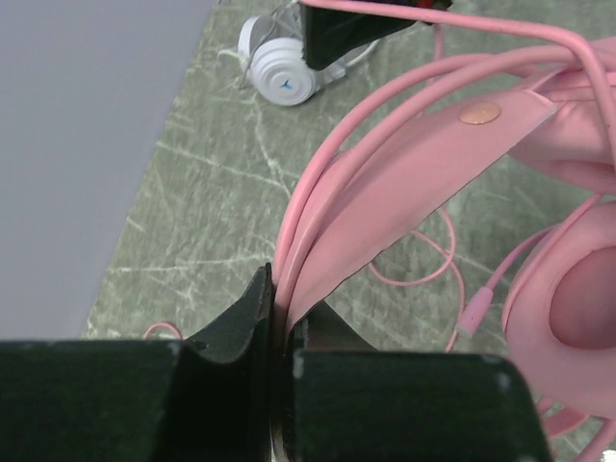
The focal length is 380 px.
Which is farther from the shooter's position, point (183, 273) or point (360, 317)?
point (183, 273)

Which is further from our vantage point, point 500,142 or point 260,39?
point 260,39

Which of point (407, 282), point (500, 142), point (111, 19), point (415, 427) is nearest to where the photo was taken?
point (415, 427)

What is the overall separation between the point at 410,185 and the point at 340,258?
0.027 meters

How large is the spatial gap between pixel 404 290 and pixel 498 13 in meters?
0.370

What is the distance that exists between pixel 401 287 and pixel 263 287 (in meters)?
0.312

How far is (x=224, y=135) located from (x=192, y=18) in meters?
0.306

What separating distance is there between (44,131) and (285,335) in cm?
59.7

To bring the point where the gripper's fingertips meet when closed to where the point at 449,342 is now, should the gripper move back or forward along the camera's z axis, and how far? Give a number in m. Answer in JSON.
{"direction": "forward", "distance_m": 0.216}

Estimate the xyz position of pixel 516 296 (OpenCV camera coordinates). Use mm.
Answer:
(118, 36, 211)

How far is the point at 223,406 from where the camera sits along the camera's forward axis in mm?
52

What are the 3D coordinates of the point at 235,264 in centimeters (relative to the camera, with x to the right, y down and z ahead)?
(-9.7, 4.2, 51.3)

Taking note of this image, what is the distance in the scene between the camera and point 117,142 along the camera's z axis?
0.628 m

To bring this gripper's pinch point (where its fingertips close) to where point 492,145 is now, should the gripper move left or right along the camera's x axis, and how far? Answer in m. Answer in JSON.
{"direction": "right", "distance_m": 0.054}

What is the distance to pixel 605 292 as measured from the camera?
0.181 metres

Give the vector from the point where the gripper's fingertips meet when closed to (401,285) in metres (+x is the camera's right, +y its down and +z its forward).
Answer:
(0.108, 0.038, 0.255)

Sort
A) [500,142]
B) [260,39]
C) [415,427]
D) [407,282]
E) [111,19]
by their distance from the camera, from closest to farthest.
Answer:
1. [415,427]
2. [500,142]
3. [407,282]
4. [260,39]
5. [111,19]

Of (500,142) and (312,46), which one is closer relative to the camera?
(500,142)

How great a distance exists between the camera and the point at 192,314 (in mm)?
516

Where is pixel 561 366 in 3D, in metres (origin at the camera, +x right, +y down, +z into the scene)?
(0.123, 0.064, 0.180)

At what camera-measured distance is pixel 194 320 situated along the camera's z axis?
0.511 meters

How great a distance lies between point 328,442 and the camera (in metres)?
0.030

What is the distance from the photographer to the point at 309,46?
0.223 m

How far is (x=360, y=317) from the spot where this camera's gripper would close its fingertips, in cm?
28.1

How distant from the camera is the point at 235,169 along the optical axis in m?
0.576

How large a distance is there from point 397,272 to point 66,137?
515 mm

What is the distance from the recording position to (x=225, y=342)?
0.079 metres
